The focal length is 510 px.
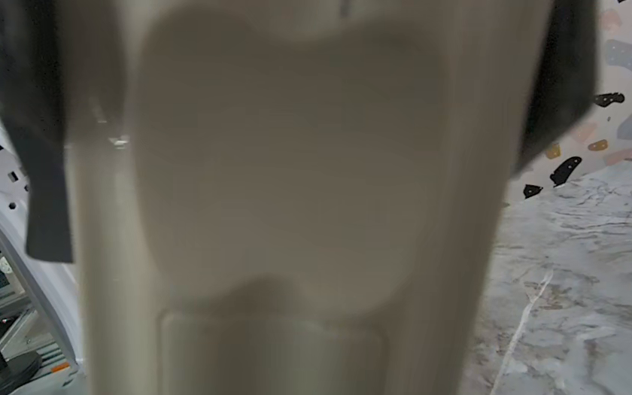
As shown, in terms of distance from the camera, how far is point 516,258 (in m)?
0.61

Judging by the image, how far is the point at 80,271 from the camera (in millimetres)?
59

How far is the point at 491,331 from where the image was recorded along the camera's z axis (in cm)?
52.9

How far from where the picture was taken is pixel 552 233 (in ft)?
2.05

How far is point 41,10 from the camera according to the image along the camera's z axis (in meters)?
0.04

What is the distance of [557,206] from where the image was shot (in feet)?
2.20

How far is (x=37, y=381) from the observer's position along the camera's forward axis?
774 mm

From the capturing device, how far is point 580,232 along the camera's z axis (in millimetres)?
610
